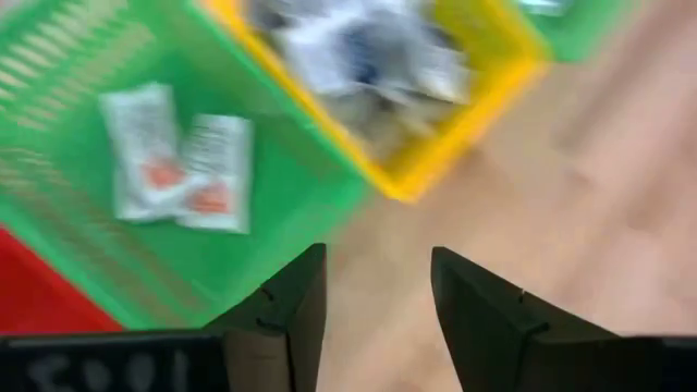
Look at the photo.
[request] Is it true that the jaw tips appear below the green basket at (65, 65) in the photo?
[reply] yes
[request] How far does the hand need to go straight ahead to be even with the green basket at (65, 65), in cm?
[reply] 7.7cm
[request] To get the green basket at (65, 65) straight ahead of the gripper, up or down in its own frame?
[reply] up
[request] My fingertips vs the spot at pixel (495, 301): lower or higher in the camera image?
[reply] higher
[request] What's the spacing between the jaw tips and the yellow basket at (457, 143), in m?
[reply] 0.090m
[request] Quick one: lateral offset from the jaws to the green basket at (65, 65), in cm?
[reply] left: 14.3cm
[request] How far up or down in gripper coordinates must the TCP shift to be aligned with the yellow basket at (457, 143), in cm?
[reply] up: 2.2cm
